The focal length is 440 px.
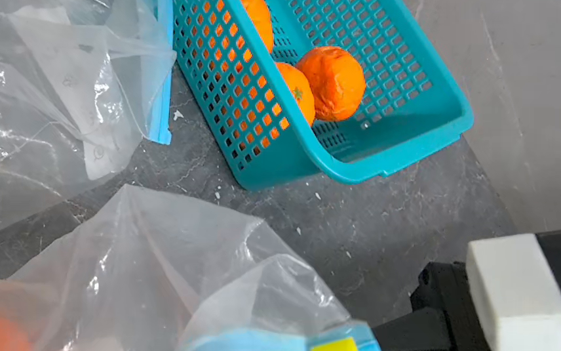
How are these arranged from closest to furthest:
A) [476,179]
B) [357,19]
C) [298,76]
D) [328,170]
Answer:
[328,170] < [298,76] < [357,19] < [476,179]

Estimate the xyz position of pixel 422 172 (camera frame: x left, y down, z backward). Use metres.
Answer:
(-0.162, -0.004, -0.592)

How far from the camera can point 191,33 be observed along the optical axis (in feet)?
1.17

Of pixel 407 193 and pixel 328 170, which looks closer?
pixel 328 170

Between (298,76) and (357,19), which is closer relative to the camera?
(298,76)

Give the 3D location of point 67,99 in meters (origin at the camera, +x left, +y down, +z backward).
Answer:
(0.131, -0.044, -0.247)

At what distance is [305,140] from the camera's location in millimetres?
288

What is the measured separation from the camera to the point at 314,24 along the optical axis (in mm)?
543

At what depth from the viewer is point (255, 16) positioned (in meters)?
0.38

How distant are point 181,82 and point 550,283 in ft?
0.99

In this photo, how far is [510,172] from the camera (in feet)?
2.57

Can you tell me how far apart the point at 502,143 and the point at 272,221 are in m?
0.53

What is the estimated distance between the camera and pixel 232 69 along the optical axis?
334mm

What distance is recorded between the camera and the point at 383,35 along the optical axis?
504 mm

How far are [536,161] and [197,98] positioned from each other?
582mm

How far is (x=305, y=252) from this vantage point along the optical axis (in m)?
0.40

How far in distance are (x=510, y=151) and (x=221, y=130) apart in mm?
566

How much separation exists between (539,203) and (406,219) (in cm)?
34.9

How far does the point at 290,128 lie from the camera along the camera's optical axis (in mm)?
307

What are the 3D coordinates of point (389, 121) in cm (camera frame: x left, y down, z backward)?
(-10.8, -5.5, -50.7)

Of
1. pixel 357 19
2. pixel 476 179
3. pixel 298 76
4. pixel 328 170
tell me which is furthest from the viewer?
pixel 476 179

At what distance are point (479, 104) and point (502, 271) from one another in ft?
2.22

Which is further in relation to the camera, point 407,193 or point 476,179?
point 476,179
